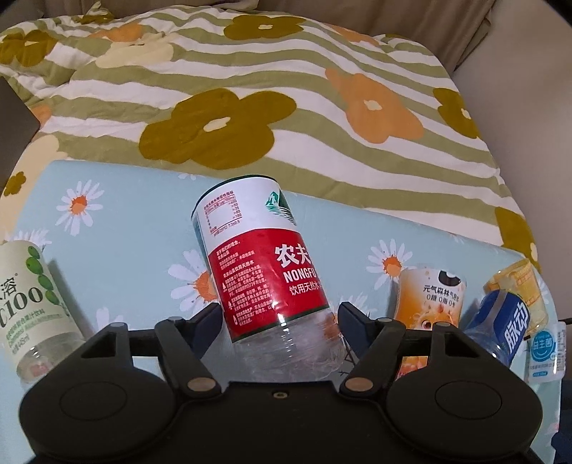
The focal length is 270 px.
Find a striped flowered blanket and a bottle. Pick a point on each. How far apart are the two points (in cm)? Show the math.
Striped flowered blanket: at (286, 107), depth ≈ 47.4 cm
Bottle: at (265, 278), depth ≈ 13.5 cm
Offset in the image plane ≈ 29.3 cm
Depth offset = 47.4 - 13.5 = 33.9 cm
Straight-line distance = √(offset in the image plane² + depth offset²) = √(29.3² + 33.9²) = 44.8 cm
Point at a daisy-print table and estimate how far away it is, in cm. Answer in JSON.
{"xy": [125, 228], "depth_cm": 18.7}
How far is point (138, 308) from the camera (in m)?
0.168
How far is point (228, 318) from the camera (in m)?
0.142
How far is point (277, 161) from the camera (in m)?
0.426
